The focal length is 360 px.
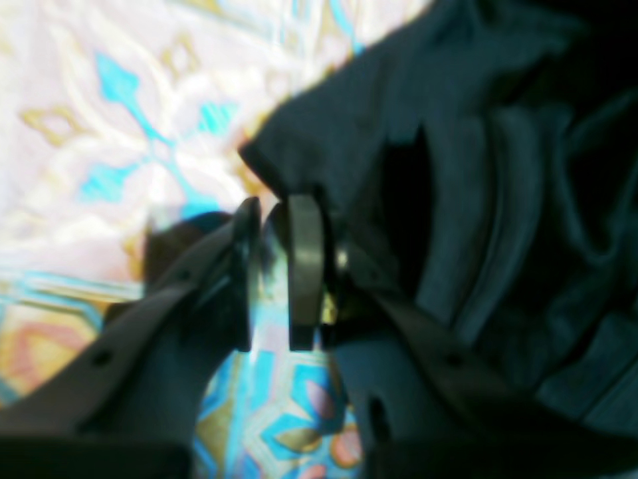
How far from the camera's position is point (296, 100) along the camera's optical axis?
152mm

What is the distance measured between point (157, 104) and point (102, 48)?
0.027m

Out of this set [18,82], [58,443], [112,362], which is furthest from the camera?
[18,82]

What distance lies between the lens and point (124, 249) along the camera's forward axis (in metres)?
0.132

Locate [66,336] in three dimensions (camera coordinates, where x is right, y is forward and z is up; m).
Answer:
(-0.092, 0.123, -0.035)

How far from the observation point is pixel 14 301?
119 mm

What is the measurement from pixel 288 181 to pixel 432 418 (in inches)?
4.03

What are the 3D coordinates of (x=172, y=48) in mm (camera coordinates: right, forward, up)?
(-58, 138, 75)

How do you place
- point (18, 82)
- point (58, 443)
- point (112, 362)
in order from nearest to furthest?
point (58, 443), point (112, 362), point (18, 82)

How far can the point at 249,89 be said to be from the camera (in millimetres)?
149

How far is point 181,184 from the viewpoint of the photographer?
0.139 metres

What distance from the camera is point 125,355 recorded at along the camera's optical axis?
6.0 cm

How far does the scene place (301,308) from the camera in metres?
0.096

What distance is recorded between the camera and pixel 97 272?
0.423 feet

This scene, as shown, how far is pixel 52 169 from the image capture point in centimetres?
12.5

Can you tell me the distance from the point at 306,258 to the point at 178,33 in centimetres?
11.0

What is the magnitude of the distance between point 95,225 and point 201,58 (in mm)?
78

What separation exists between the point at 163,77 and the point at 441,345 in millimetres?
136

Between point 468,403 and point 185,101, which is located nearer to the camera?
point 468,403

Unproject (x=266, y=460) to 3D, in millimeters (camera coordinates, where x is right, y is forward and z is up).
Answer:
(-23, 153, -95)

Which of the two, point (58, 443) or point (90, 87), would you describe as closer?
point (58, 443)

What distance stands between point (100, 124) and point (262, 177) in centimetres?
6.4

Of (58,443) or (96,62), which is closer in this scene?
(58,443)
